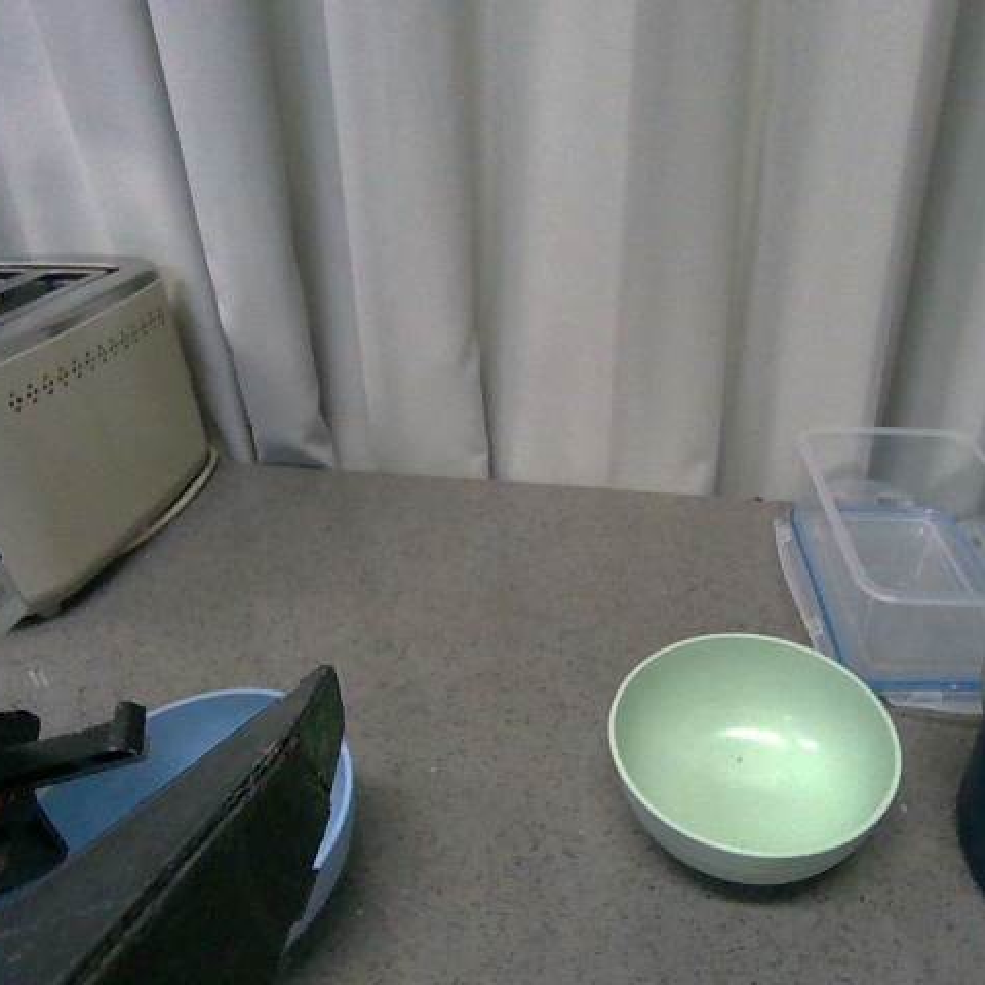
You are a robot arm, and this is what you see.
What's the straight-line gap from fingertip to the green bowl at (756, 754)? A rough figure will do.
approx 36 centimeters
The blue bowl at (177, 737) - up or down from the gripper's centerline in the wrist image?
Down, as the camera sees it.
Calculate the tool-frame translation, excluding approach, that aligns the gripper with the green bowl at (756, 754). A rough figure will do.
You'd move 8 centimeters to the right and 26 centimeters down.
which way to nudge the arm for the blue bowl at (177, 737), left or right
Left!
